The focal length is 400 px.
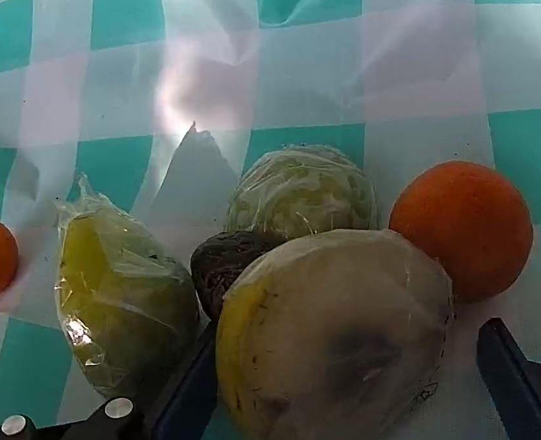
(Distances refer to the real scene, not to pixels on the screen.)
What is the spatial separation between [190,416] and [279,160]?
3.54 inches

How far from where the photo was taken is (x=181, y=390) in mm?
84

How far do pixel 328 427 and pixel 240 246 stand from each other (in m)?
0.06

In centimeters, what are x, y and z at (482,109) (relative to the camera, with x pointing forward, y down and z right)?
(15.6, -5.1, 9.3)

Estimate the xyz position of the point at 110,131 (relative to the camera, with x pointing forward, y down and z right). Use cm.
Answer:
(21.9, -5.1, -9.5)

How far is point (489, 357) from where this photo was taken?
0.09 m

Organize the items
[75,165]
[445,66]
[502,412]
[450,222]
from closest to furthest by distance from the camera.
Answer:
1. [502,412]
2. [450,222]
3. [445,66]
4. [75,165]

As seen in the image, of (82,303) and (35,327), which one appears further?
(35,327)

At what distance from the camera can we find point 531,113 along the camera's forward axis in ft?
0.47

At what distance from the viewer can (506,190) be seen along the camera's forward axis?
0.10 metres

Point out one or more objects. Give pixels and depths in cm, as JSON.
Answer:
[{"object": "wrapped yellowish cut fruit", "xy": [335, 357], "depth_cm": 8.2}, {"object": "dark avocado", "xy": [227, 265], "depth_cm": 11.7}, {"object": "large orange", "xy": [461, 230], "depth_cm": 10.0}]

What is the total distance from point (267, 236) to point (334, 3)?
0.421 ft

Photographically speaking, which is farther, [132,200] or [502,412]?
[132,200]

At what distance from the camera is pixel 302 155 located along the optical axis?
139 millimetres

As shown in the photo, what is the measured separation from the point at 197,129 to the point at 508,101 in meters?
0.15

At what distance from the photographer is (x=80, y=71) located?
0.22 m

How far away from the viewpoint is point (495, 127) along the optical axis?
15.1 centimetres

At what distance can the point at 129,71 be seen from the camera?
21.5 centimetres
